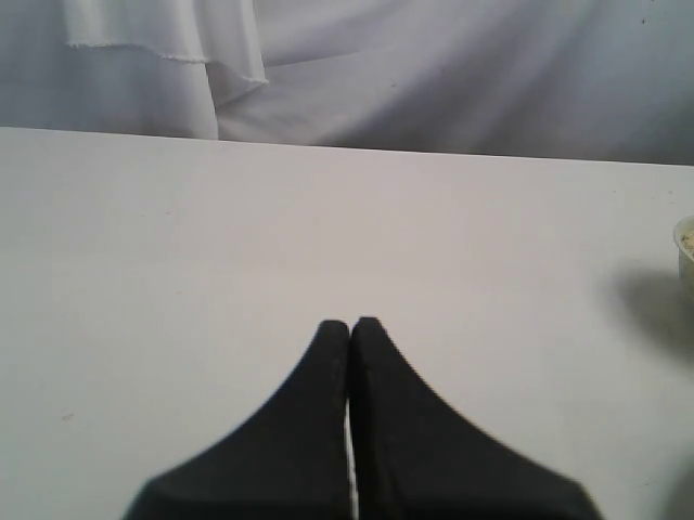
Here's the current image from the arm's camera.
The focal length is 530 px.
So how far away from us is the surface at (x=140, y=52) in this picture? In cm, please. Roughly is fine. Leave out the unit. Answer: 73
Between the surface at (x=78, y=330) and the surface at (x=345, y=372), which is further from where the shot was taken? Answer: surface at (x=78, y=330)
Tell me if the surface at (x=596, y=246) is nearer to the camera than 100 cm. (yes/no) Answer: Yes.
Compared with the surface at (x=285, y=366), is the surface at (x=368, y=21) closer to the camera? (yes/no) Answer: No.
